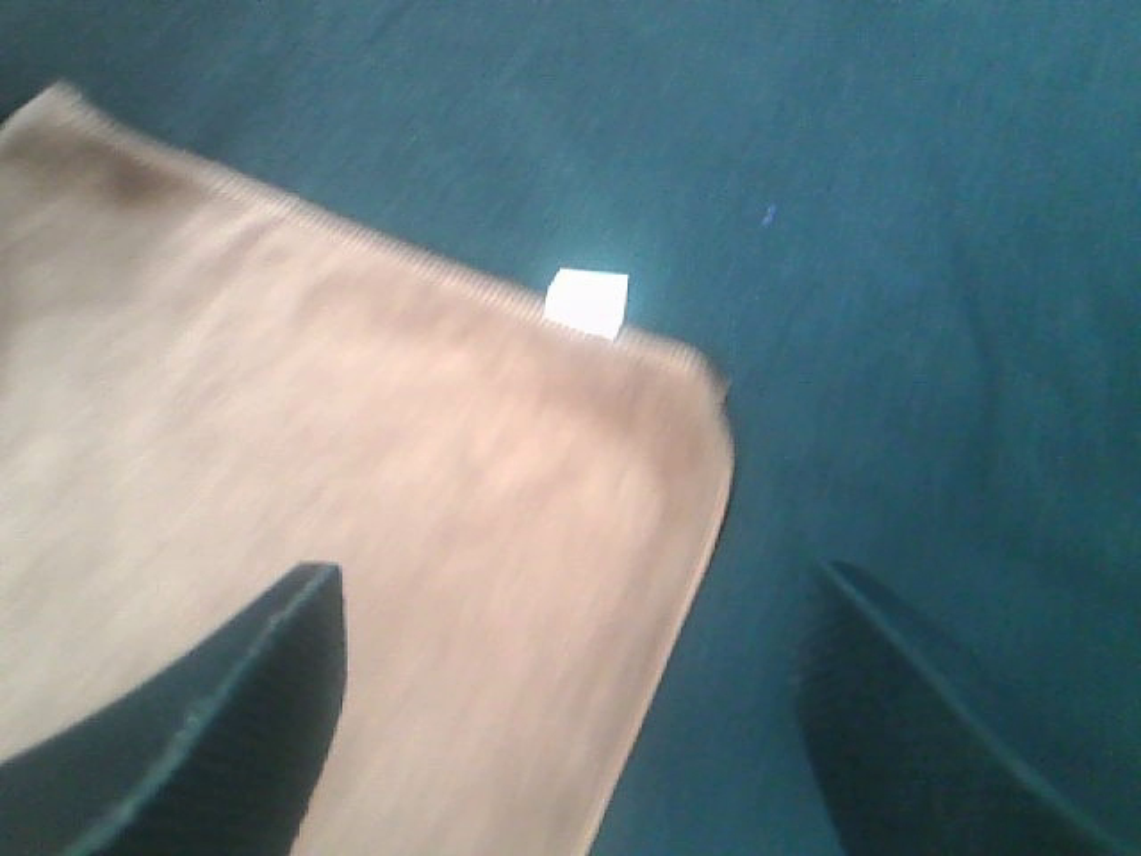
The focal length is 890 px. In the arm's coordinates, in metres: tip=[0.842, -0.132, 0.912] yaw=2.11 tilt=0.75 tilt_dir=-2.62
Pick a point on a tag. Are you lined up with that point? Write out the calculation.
Tag: pixel (587, 300)
Where the gripper would land if lowered straight down: (549, 704)
Gap right in the picture ≈ 0.014 m
Gap up in the picture ≈ 0.138 m
Picture right, in the arm's axes = (cos(yaw), sin(yaw)) = (cos(2.11), sin(2.11)) = (-0.513, 0.858)
Picture up, in the arm's axes = (-sin(yaw), cos(yaw)) = (-0.858, -0.513)
Move = gap right × picture right + gap up × picture up = 0.014 × (-0.513, 0.858) + 0.138 × (-0.858, -0.513) = (-0.126, -0.059) m
Goal = tip + move = (0.842, -0.132) + (-0.126, -0.059) = (0.716, -0.191) m
Distance to move = √((-0.126)² + (-0.059)²) = 0.139 m
Lined up (within 0.02 m)? 0.139 ≥ 0.02, so no
